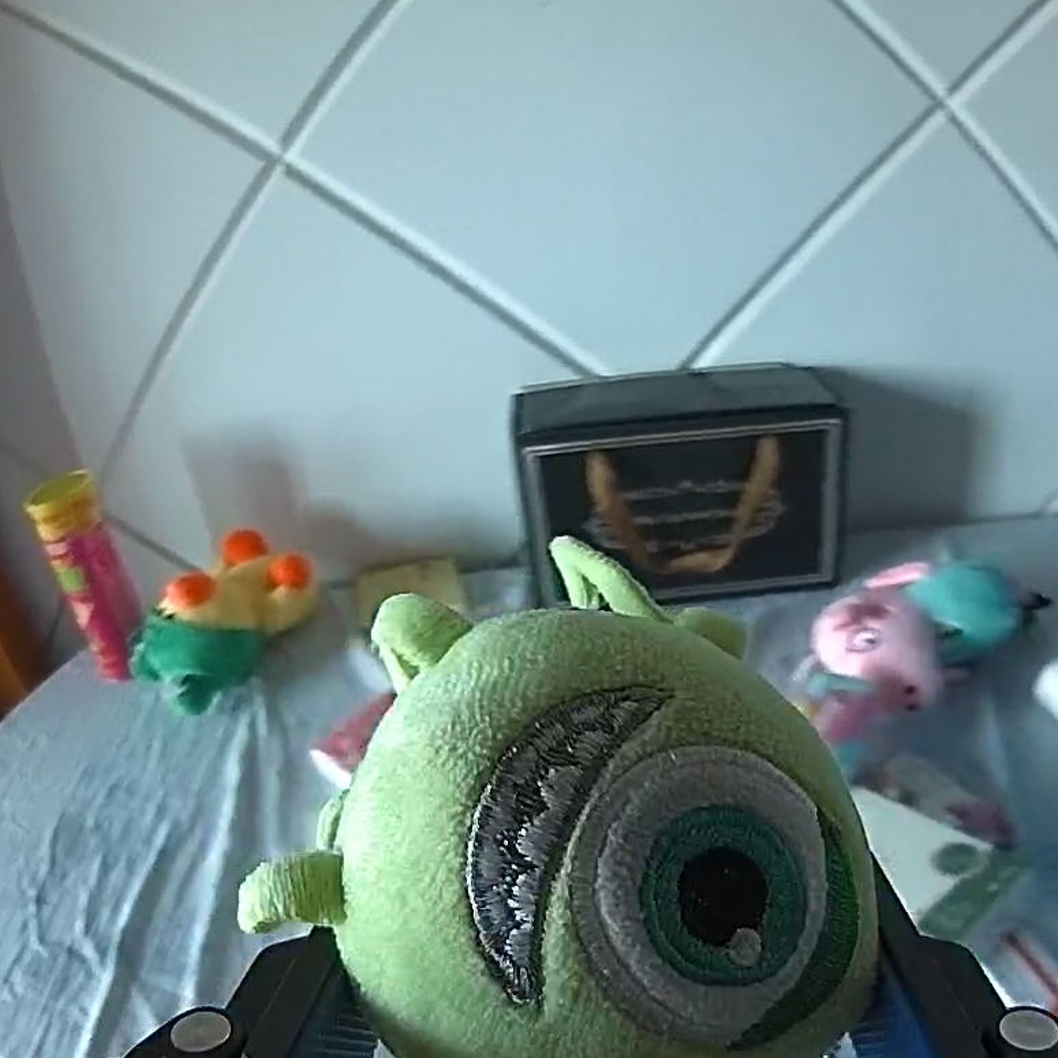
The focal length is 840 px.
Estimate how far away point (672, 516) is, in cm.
68.4
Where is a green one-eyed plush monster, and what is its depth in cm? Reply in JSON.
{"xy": [615, 898], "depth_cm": 7.2}
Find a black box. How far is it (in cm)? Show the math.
Position in the image: (681, 481)
Edge pixels: (521, 499), (844, 476)
Size in the image = √((844 - 521)² + (499 - 476)²) = 324 px
Real size ≈ 26.7 cm
Distance = focal length × real size / size in the image = 840 × 26.7 / 324 = 69.2 cm
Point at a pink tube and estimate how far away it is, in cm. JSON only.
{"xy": [82, 569], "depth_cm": 65.3}
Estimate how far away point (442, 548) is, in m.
0.833
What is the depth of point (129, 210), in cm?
59.4
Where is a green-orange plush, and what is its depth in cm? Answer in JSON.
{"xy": [223, 617], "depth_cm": 66.6}
